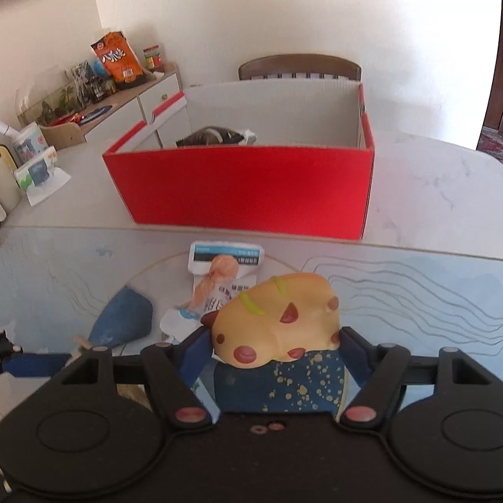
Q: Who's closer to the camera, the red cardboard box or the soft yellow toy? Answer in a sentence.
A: The soft yellow toy is in front.
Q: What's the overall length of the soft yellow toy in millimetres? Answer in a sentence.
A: That's around 62 mm.
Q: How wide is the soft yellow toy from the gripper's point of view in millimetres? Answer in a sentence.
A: I'd put it at 38 mm.
